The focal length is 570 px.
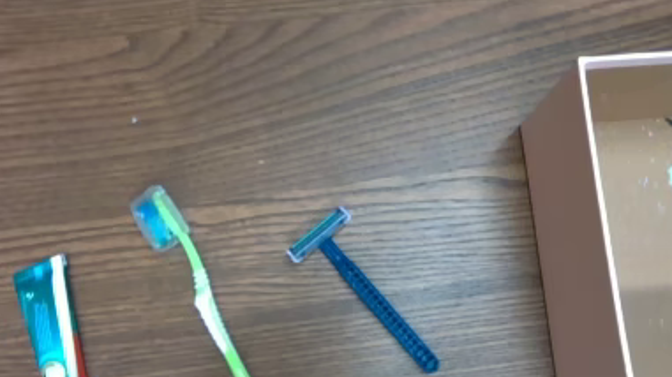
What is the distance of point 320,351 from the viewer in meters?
0.348

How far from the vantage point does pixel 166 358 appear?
0.350 meters

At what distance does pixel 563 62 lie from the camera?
1.268 feet

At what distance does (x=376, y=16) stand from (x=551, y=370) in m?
0.261

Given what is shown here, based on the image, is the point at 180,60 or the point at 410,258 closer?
the point at 410,258

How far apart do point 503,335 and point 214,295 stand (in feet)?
0.593

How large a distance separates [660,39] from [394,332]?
0.279m

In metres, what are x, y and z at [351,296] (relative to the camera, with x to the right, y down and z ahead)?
(0.011, 0.068, 0.355)

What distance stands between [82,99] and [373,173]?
19.3 cm

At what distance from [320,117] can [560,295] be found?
18.8 cm

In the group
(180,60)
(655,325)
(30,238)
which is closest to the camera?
(655,325)

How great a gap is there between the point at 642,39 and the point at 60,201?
40.4cm

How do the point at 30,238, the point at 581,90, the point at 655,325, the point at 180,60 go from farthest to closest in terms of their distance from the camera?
1. the point at 180,60
2. the point at 30,238
3. the point at 655,325
4. the point at 581,90

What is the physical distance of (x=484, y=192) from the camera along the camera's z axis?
36.7 cm

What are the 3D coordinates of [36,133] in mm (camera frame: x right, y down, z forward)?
(-188, -35, 386)

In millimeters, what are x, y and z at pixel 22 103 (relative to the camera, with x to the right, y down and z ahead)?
(-199, -54, 391)

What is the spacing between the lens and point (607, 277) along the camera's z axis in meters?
0.255

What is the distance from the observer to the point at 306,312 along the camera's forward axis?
13.92 inches

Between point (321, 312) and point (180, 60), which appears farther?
point (180, 60)

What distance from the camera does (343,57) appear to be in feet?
1.285

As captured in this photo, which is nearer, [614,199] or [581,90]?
[581,90]

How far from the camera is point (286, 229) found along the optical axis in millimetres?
366

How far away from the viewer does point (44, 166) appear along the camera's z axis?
380mm
